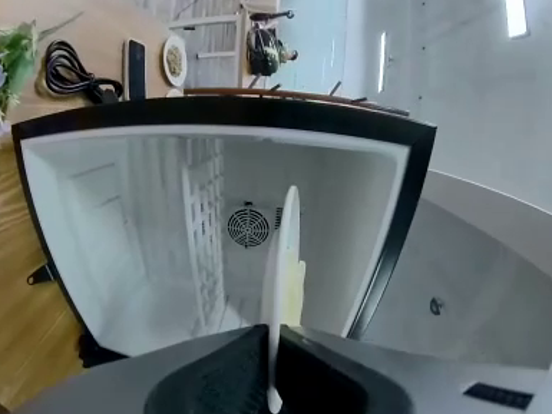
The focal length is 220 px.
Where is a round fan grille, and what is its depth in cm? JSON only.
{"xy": [248, 227], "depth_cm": 40.9}
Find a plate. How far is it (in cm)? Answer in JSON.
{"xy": [174, 42], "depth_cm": 50.1}
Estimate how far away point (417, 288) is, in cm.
272.8
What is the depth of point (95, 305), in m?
0.32
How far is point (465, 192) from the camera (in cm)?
93.8
